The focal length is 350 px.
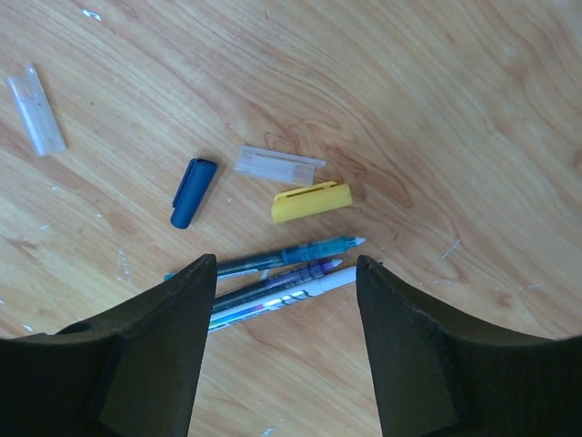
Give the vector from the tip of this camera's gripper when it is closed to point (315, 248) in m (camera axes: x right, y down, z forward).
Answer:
(0.021, -0.002, 0.041)

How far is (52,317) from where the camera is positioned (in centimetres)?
24.6

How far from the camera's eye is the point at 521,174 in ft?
0.552

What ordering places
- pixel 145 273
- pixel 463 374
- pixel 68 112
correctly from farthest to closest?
pixel 145 273
pixel 68 112
pixel 463 374

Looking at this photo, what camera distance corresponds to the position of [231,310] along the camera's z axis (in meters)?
0.211

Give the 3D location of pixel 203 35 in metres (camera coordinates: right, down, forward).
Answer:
(-0.039, -0.083, 0.162)

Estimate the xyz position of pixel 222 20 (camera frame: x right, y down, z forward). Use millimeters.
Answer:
(-30, -88, 158)

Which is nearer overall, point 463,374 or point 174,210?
point 463,374

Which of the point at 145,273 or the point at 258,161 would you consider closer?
the point at 258,161

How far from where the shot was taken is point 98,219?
0.686ft

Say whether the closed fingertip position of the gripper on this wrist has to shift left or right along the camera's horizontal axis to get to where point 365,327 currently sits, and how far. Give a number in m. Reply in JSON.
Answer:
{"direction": "right", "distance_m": 0.036}

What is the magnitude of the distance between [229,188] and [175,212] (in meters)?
0.032

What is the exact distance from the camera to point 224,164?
185mm

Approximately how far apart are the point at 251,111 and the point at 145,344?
12.5cm

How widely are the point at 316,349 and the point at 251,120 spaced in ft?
0.482

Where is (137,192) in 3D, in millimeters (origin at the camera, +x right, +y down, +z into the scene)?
(-85, -13, 198)

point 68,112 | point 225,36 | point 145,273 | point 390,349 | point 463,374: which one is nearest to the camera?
point 463,374

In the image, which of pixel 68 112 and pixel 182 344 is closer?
pixel 182 344

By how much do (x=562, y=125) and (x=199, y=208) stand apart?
0.181m

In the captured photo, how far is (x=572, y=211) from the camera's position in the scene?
172 mm

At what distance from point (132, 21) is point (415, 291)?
0.553 feet

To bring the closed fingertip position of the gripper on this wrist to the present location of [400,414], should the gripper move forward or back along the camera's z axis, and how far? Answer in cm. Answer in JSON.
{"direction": "back", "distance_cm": 5.6}

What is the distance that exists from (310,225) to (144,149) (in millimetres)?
98

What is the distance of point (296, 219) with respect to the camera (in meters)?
0.193

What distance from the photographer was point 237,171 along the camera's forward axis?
0.176 metres

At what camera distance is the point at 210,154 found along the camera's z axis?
0.603 feet

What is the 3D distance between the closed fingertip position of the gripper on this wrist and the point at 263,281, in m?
0.061
